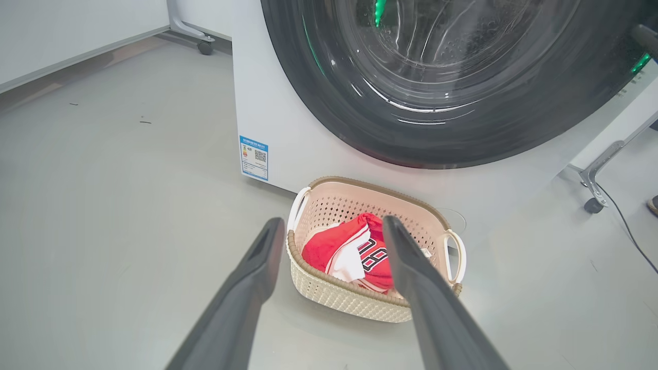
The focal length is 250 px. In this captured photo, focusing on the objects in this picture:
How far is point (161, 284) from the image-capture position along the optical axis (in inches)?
15.93

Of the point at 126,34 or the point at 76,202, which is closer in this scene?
the point at 76,202

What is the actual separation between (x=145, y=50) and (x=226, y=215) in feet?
2.67

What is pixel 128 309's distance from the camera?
0.37 m

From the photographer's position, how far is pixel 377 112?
382mm

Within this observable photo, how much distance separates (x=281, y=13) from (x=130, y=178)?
1.489 ft

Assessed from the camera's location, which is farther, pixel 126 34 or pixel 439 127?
pixel 126 34

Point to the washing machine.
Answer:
(298, 139)

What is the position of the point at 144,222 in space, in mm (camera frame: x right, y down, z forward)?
(-349, 48, 461)

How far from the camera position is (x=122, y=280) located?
0.39m

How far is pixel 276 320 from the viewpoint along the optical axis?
435 mm

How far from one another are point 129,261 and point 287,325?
0.29 meters

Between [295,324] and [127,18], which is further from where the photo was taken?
[127,18]

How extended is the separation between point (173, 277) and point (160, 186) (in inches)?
8.39

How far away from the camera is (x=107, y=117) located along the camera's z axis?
1.966 feet

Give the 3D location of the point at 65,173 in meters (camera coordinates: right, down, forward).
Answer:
(-0.524, -0.047, 0.469)

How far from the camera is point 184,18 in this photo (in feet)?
3.18

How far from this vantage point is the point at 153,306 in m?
0.38
